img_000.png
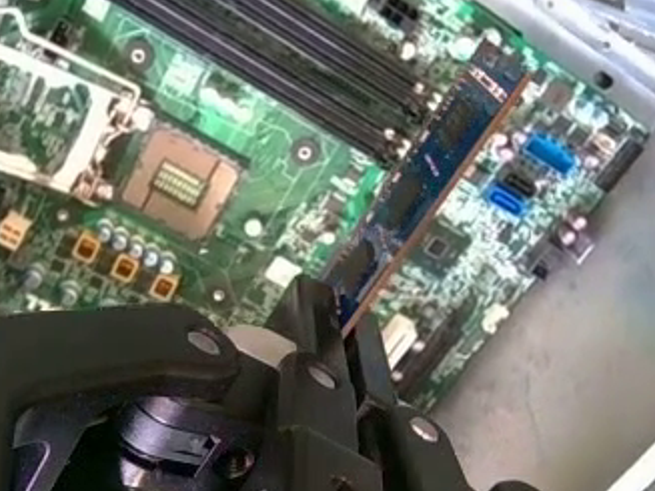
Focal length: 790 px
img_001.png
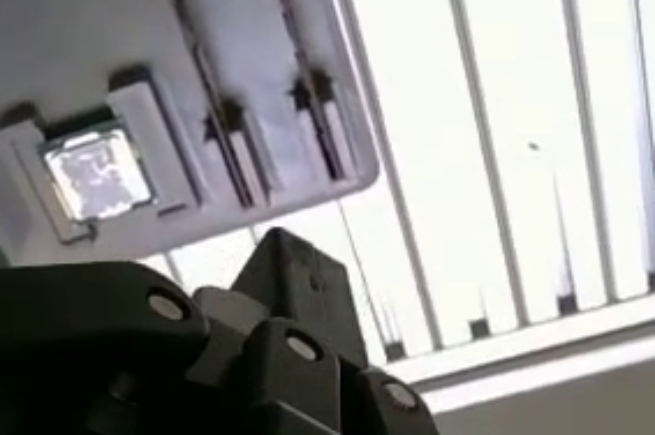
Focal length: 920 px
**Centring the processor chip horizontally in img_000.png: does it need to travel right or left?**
Right.

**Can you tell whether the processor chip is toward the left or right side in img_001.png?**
Left.

